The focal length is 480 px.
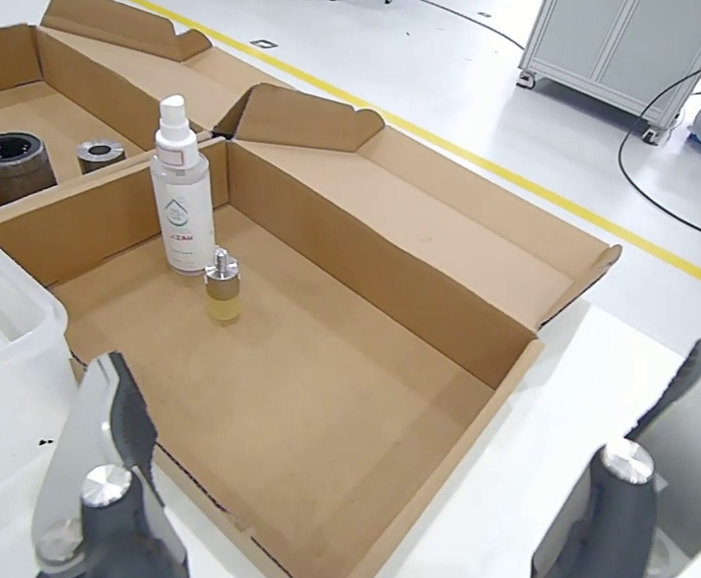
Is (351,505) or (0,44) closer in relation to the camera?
(351,505)

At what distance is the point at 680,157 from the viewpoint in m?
2.521

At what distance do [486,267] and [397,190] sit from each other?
163 millimetres

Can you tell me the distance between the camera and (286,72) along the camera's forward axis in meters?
2.374

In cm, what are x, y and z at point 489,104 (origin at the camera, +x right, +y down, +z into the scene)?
(75.5, -101.5, 258.6)

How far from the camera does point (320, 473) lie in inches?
11.89

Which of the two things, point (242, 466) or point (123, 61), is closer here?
point (242, 466)

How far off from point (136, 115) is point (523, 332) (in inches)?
17.47

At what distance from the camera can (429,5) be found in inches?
161.73

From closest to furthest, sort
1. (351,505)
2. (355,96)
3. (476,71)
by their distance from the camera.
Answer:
(351,505) → (355,96) → (476,71)

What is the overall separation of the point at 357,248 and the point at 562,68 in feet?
9.886

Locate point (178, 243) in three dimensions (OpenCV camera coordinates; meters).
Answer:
(-0.137, -0.036, 0.390)

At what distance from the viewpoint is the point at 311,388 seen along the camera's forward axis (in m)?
0.348

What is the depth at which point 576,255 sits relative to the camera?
510mm

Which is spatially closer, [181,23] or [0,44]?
[0,44]

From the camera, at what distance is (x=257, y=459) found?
0.303 meters

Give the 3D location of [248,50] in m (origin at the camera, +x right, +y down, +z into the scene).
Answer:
(-0.518, -1.208, 2.496)

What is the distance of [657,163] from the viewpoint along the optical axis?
7.811ft

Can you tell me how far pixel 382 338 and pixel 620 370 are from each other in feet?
0.744

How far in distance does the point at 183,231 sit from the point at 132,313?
7.4cm

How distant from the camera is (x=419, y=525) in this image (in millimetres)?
286

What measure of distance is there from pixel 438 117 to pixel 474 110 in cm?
27.9

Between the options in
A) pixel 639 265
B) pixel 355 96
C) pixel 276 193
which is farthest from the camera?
pixel 355 96
